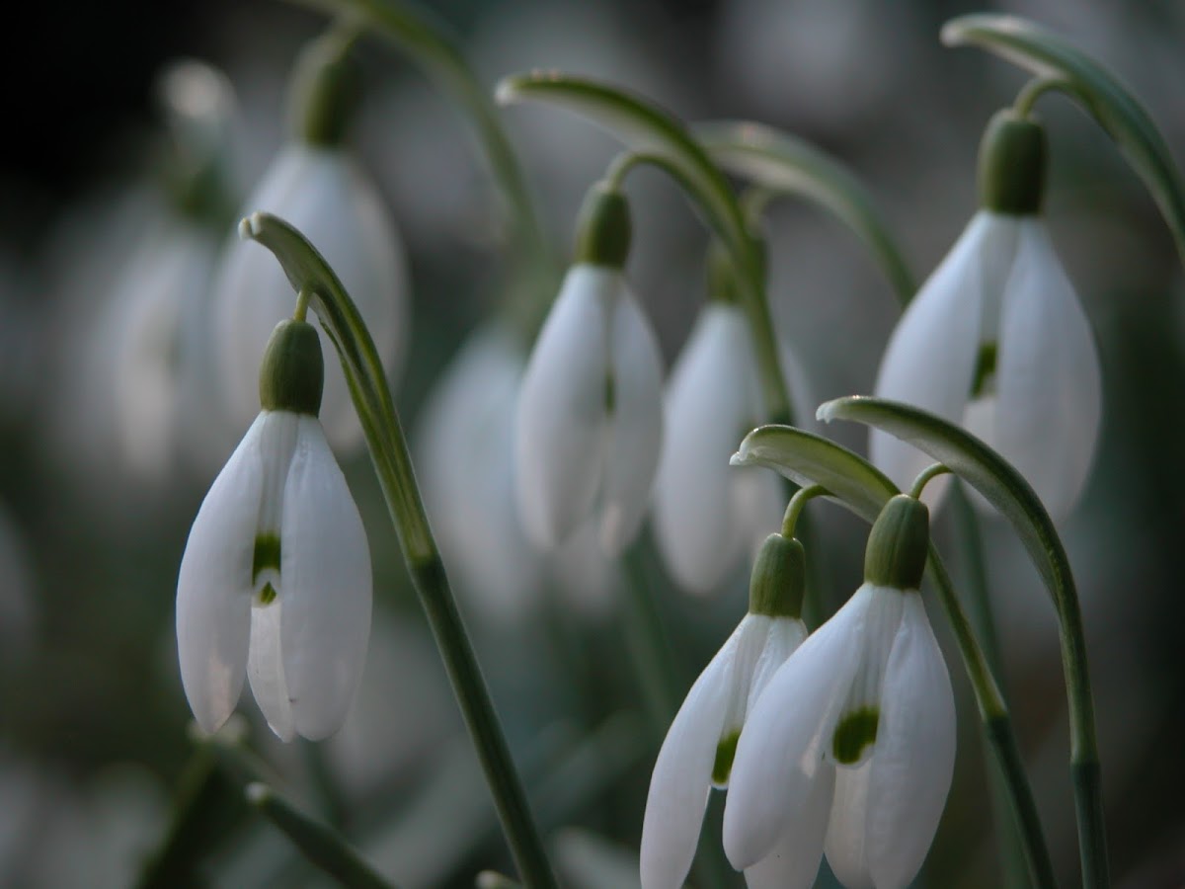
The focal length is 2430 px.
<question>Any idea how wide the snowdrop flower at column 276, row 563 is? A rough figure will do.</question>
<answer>Approx. 1 centimeter.</answer>
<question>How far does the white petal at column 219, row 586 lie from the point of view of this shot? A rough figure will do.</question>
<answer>Approx. 15 centimeters.</answer>
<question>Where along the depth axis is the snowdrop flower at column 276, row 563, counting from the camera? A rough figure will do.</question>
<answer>Approx. 15 centimeters.</answer>
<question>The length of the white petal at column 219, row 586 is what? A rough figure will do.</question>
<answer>Approx. 2 centimeters.</answer>
